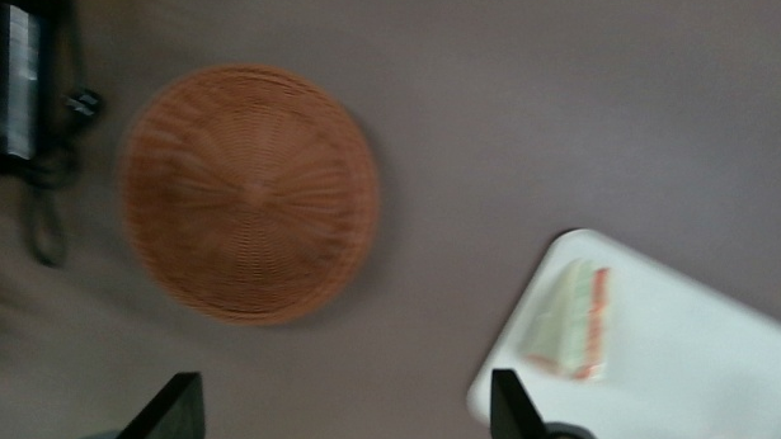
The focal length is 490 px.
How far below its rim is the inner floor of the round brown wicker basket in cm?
4.6 cm
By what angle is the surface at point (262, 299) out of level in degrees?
50°
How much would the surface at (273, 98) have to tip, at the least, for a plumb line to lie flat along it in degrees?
40°
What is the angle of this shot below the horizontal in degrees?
80°
